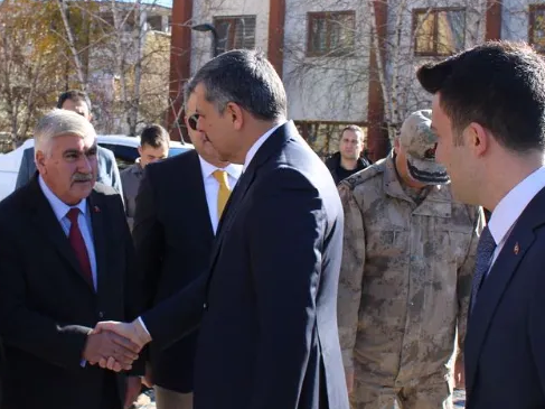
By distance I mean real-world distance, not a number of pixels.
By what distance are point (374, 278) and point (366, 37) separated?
23053mm

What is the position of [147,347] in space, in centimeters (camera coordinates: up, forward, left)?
(-61, 398, 54)

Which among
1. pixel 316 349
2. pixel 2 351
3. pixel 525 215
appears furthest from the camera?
pixel 2 351

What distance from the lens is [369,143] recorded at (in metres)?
27.2

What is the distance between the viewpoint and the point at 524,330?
1.99 m

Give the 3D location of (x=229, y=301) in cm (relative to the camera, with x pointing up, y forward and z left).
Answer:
(-29, 279, 13)

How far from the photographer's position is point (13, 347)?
3537mm

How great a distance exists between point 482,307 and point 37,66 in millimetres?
25591

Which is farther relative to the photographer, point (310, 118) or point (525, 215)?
point (310, 118)

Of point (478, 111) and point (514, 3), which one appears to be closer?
point (478, 111)

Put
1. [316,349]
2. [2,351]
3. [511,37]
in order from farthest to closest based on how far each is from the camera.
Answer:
1. [511,37]
2. [2,351]
3. [316,349]

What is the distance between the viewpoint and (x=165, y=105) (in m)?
28.0

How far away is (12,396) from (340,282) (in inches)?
57.4

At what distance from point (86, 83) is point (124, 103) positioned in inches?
48.8

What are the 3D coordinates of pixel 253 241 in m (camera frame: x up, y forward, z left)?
(-0.11, 2.72, 0.06)

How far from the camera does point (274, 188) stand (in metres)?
2.73

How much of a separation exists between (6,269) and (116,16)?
72.9 feet

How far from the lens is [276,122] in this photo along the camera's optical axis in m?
2.95

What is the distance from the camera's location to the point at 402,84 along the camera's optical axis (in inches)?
1016

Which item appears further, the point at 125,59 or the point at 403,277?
the point at 125,59

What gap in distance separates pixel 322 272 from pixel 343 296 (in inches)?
48.6

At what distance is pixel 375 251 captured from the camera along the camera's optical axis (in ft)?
13.5

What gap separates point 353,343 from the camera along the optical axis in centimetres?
402
